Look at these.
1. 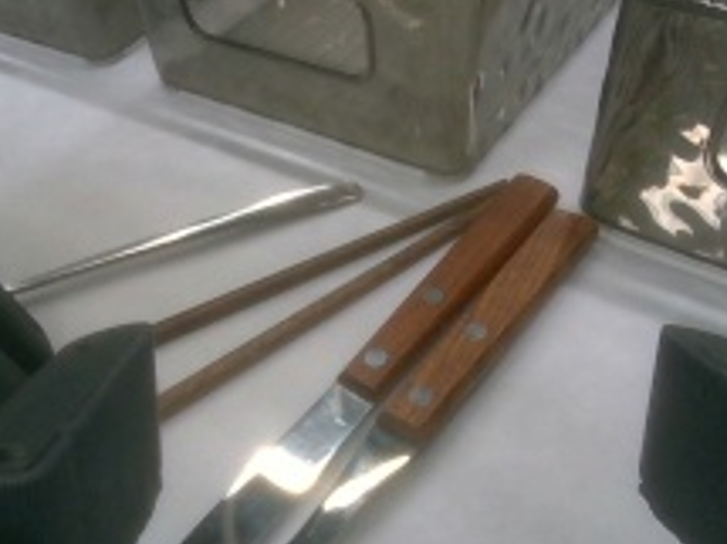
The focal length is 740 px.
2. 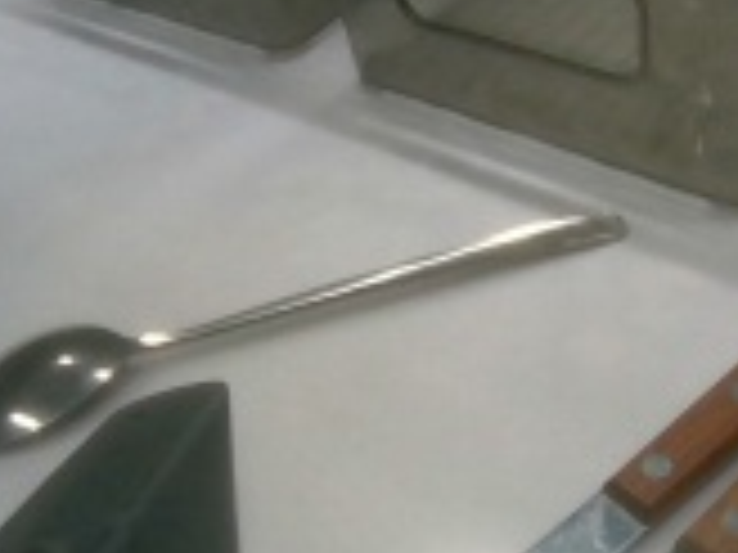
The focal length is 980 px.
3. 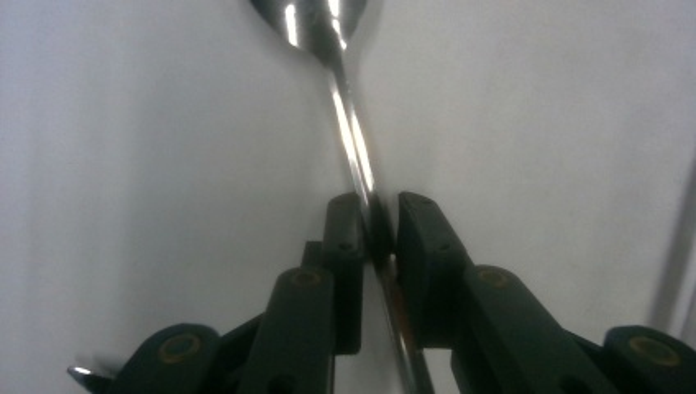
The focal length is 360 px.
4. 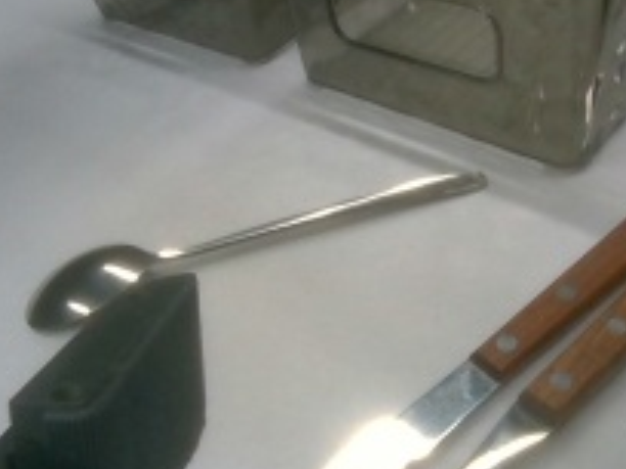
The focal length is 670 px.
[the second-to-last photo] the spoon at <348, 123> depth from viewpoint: 11cm
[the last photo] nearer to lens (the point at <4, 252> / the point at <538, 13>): The point at <538, 13>
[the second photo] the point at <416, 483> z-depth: 21cm
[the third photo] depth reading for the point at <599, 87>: 11cm
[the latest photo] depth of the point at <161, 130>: 33cm
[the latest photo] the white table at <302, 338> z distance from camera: 23cm
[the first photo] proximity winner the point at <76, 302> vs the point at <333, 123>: The point at <76, 302>
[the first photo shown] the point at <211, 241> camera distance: 25cm
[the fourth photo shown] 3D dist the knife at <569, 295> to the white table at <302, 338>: 9cm
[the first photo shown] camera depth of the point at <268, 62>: 27cm
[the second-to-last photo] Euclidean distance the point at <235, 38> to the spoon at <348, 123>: 4cm
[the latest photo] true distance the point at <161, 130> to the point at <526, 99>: 18cm
